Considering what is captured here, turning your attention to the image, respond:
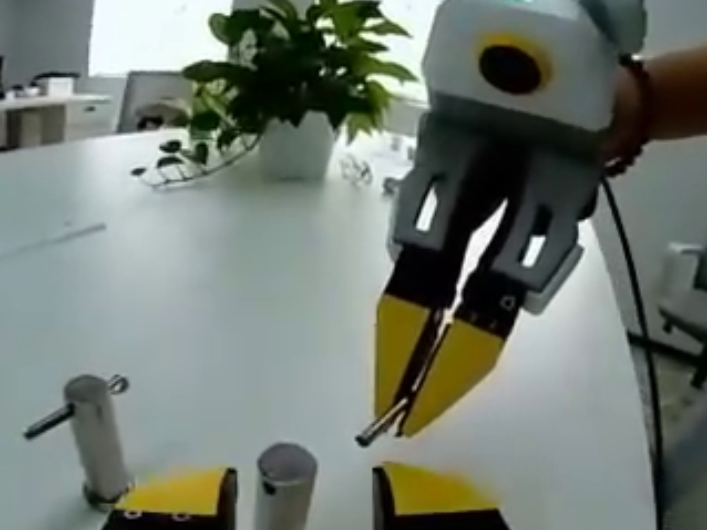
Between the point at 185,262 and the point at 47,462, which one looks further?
the point at 185,262

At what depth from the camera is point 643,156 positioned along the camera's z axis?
194.7 cm

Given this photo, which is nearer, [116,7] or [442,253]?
[442,253]

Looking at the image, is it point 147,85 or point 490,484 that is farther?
point 147,85

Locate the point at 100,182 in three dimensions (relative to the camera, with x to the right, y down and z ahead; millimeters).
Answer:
(-400, -133, 666)

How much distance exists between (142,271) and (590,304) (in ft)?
1.584

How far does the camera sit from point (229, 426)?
243 millimetres

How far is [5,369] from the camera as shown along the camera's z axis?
237 mm

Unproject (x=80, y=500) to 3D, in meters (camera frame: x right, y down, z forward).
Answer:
(-0.123, 0.110, 0.171)

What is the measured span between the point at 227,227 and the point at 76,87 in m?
4.112

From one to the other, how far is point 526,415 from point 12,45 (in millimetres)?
5763

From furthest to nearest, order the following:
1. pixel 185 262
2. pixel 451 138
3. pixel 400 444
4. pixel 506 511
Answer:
pixel 185 262 → pixel 400 444 → pixel 506 511 → pixel 451 138

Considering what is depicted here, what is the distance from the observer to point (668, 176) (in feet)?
6.270

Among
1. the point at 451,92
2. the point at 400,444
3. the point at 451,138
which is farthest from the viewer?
the point at 400,444

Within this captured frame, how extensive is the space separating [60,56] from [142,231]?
14.757 ft

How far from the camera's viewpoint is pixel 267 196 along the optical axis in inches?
28.13

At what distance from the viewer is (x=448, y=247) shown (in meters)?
0.179

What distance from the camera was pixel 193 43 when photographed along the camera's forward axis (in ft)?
9.805

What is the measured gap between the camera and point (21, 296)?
0.321 m

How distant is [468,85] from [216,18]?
0.764 m

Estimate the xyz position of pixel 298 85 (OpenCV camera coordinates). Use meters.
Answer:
(-0.087, -0.301, 0.744)

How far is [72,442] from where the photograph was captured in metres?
0.201

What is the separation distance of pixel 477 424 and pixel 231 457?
152mm
